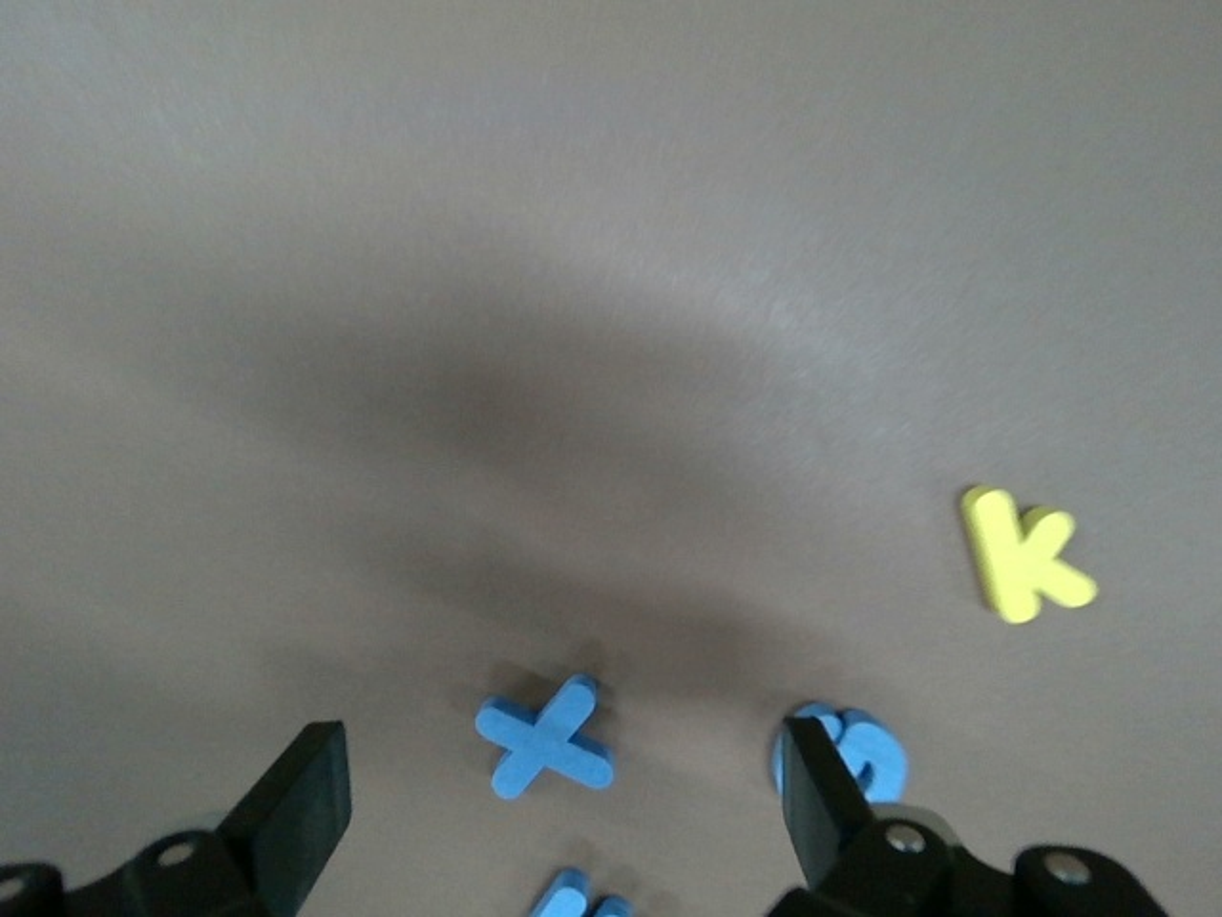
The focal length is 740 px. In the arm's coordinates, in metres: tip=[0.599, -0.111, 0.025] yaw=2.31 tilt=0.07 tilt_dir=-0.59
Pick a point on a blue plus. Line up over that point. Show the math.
Blue plus: at (541, 740)
Spot straight below the gripper: (576, 690)
Error right in the image ≈ -0.009 m
Error up in the image ≈ -0.014 m
Image right, in the arm's axes = (cos(yaw), sin(yaw)) = (cos(2.31), sin(2.31)) = (-0.674, 0.739)
Image up, in the arm's axes = (-sin(yaw), cos(yaw)) = (-0.739, -0.674)
Move = error right × image right + error up × image up = -0.009 × (-0.674, 0.739) + (-0.014) × (-0.739, -0.674) = (0.016, 0.003) m
New position = tip + move = (0.599, -0.111) + (0.016, 0.003) = (0.615, -0.108) m
Distance to move = √(0.016² + 0.003²) = 0.016 m
Lined up before the move (within 0.02 m)? 0.016 < 0.02, so yes
